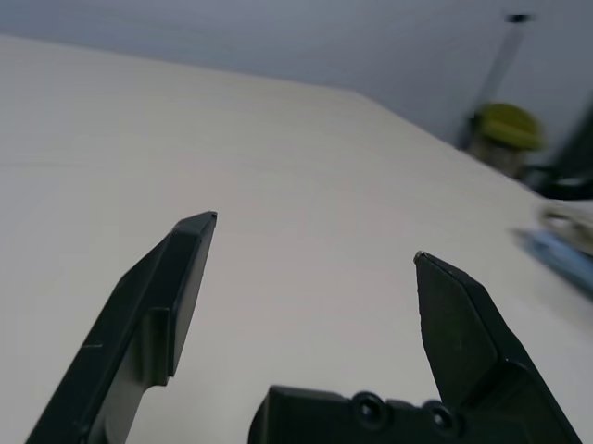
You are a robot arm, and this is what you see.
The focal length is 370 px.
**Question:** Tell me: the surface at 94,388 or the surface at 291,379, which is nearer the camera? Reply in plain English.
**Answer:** The surface at 94,388, I think.

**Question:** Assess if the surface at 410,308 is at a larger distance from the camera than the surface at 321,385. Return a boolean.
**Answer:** True

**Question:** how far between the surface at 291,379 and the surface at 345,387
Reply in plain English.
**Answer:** I get 3.0 cm.

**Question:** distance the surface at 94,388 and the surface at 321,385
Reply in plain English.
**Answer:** That's roughly 15.7 cm.

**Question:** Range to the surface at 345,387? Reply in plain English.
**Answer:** I'd say 19.7 cm.

